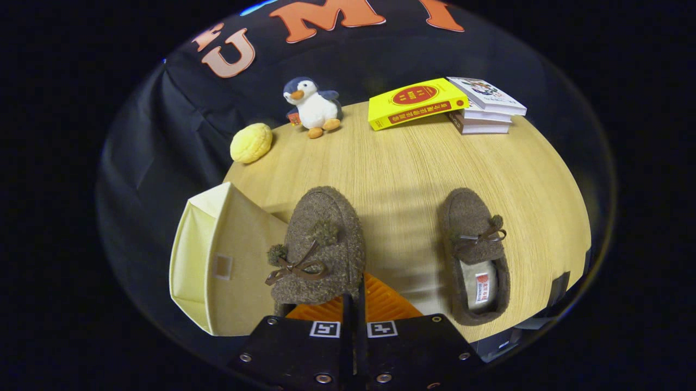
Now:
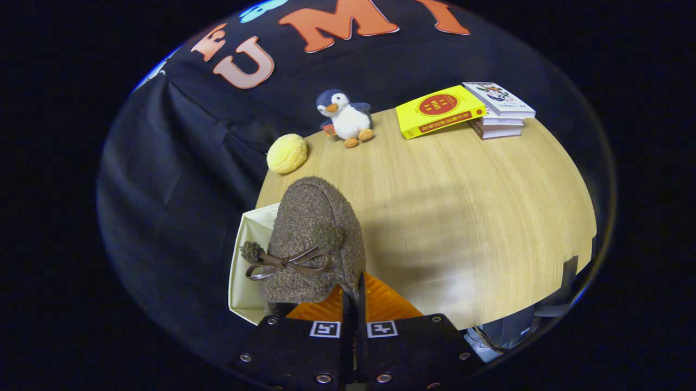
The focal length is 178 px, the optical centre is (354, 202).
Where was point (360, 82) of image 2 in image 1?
[337, 72]
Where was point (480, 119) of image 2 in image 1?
[461, 112]
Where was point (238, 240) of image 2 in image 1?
[182, 225]
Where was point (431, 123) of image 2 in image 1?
[402, 112]
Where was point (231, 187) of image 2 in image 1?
[201, 177]
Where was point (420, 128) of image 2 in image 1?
[389, 118]
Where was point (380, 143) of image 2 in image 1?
[346, 135]
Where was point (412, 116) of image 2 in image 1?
[384, 106]
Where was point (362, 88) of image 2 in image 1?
[338, 78]
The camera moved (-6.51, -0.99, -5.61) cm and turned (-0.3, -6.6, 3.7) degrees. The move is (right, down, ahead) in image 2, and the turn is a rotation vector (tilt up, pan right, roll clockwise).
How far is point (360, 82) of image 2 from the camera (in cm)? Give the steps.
In image 1: (337, 72)
Lens distortion: too large to triangulate
Depth: about 54.9 cm
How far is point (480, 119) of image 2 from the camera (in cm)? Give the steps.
In image 1: (461, 112)
Lens distortion: too large to triangulate
Depth: about 34.3 cm
